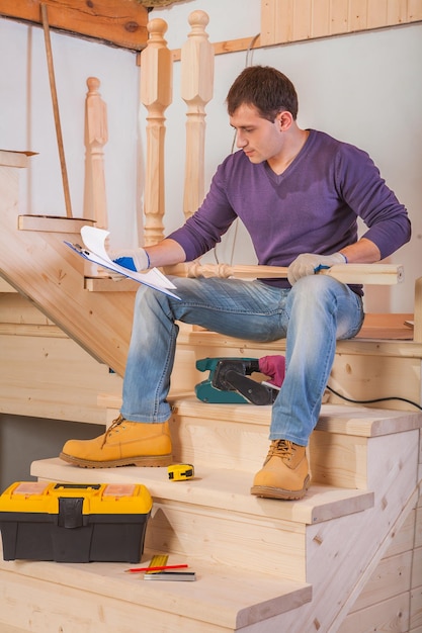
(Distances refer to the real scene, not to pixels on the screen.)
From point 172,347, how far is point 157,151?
2.75ft

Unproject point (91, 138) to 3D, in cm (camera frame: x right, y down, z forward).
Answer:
(-49, -74, 395)

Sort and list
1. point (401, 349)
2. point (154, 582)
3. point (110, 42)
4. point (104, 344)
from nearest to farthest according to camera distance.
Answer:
point (154, 582)
point (401, 349)
point (104, 344)
point (110, 42)

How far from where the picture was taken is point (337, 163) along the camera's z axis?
98.7 inches

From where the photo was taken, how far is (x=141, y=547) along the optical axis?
2205 millimetres

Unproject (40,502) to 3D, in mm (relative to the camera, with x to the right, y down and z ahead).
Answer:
(-394, 430, 2209)

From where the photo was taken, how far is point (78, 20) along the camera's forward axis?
396cm

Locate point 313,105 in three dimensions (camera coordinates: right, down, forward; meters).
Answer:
(0.39, -0.81, 3.64)

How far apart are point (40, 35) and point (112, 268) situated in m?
1.98

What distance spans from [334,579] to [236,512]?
0.27 meters

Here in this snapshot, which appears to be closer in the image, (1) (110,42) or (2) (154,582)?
(2) (154,582)

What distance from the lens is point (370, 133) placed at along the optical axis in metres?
3.50

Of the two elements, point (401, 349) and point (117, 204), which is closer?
point (401, 349)

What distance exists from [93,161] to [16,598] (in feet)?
7.15

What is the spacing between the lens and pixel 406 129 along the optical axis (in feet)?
11.2

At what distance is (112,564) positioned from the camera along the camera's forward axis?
2.19 metres

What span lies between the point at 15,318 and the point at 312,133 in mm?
1860

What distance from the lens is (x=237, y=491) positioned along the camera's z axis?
2189 millimetres

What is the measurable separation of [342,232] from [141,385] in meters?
0.69

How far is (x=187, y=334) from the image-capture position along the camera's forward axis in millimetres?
2904

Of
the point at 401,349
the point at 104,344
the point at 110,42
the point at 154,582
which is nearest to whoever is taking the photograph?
the point at 154,582

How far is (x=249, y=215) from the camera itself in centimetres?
268

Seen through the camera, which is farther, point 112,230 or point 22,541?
point 112,230
